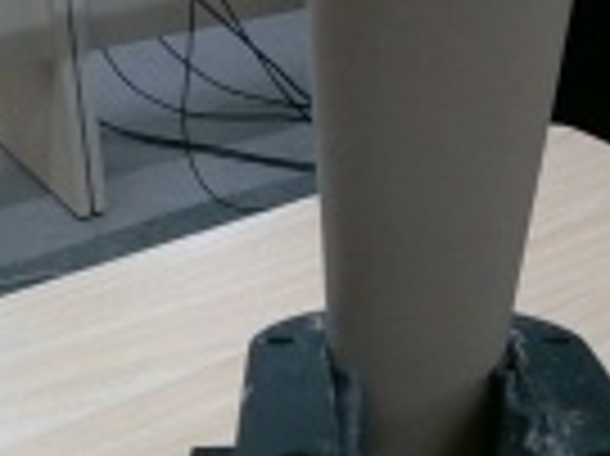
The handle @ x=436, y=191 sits 3.1 inches from the camera.
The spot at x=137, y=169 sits 76.9 inches from the camera.
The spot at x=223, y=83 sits 88.9 inches from the camera.
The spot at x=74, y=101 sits 66.8 inches from the camera.
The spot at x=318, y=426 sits 3.2 inches from the camera.
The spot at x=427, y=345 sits 3.4 inches from the camera.
